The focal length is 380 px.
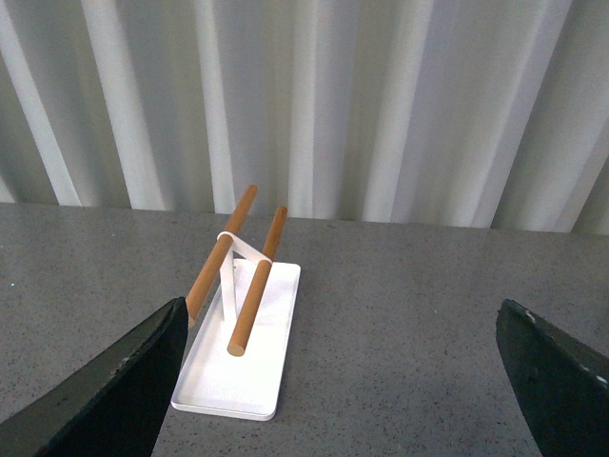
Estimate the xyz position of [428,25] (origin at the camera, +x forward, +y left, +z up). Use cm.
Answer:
(51.6, -17.1, 28.6)

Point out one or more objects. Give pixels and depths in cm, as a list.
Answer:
- desktop [400, 314]: 50.5 cm

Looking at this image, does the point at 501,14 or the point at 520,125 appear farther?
the point at 520,125

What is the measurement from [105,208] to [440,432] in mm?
669

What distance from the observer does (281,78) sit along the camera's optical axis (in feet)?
1.943

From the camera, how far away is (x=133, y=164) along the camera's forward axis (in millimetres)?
665

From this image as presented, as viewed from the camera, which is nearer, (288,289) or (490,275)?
(288,289)

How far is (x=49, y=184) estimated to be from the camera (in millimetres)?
726

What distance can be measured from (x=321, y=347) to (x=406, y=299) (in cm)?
15.4

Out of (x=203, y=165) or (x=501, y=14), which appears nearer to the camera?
(x=501, y=14)

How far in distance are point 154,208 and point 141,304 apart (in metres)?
0.269

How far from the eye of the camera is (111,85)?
0.585 m

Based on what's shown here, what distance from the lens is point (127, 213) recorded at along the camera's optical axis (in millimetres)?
707

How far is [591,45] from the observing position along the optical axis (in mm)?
549

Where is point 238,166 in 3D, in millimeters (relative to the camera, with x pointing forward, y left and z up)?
(654, 113, 117)

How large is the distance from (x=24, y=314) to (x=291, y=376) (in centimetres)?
35.1

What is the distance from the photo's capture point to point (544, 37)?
20.81 inches

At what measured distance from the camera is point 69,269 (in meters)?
0.558
